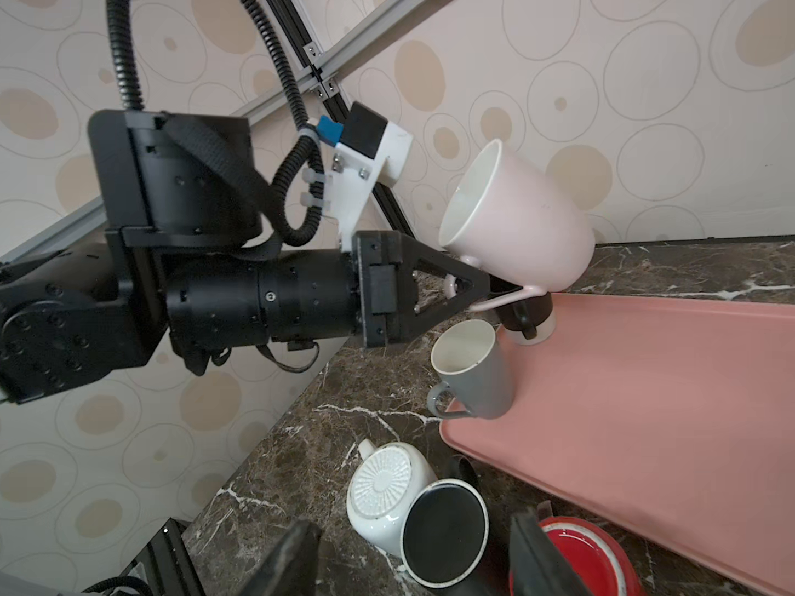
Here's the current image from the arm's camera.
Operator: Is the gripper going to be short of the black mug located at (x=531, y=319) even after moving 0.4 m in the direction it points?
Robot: No
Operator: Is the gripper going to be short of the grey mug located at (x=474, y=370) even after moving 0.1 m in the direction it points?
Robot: Yes
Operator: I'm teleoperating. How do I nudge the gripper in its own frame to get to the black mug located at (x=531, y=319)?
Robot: Right: 0.143 m, down: 0.105 m, forward: 0.344 m
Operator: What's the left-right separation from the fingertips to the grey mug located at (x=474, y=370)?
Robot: Right: 0.065 m
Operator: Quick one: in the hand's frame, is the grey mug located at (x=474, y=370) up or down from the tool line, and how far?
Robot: Down: 0.128 m
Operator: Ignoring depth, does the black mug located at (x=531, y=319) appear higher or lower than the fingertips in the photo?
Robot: Higher
